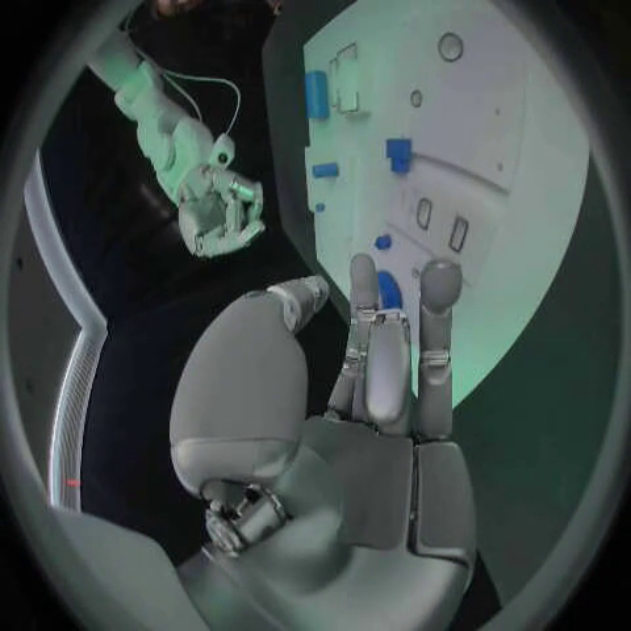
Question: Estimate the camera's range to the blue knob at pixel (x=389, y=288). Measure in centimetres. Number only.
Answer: 20.1

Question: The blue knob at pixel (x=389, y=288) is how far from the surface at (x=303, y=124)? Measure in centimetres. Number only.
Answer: 31.4

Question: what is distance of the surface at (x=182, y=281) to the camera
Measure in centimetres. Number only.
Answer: 114.6

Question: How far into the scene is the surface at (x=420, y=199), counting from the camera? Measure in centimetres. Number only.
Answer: 13.3

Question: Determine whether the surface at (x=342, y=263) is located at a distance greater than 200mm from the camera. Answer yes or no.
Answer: Yes

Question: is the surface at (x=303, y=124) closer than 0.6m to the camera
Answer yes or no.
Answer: Yes

